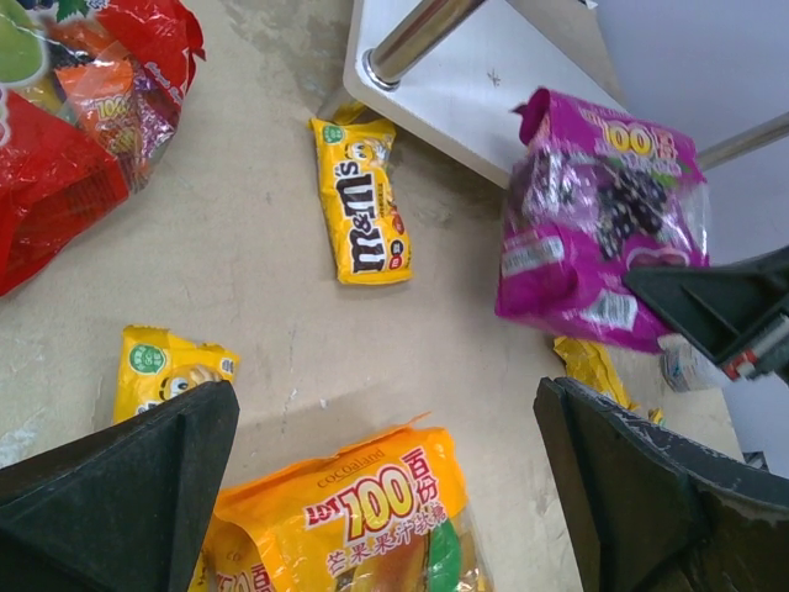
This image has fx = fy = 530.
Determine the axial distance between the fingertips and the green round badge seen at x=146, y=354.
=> That'd be 67 millimetres.
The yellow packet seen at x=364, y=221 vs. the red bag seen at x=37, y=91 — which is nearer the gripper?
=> It's the red bag that's closer.
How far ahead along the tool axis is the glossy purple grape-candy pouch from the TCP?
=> Close to 194 millimetres.
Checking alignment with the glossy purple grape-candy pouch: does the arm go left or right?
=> Right for the glossy purple grape-candy pouch.
